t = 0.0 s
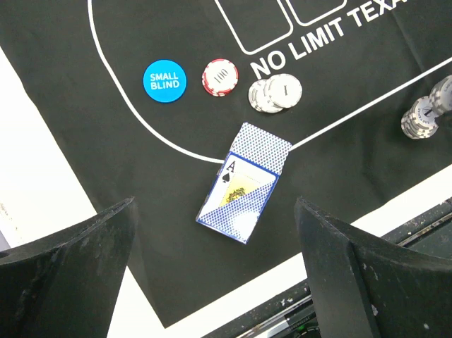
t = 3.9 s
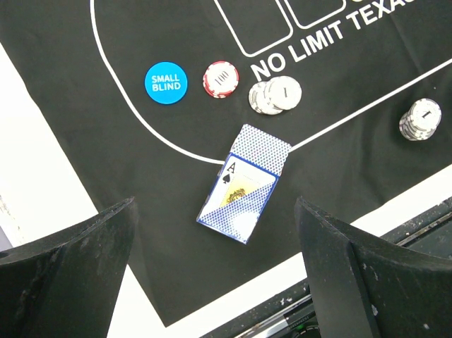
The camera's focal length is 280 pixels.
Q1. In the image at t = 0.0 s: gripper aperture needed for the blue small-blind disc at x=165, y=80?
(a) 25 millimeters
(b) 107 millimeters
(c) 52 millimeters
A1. (c) 52 millimeters

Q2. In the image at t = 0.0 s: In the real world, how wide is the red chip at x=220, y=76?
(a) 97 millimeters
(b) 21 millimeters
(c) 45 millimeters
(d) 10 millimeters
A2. (c) 45 millimeters

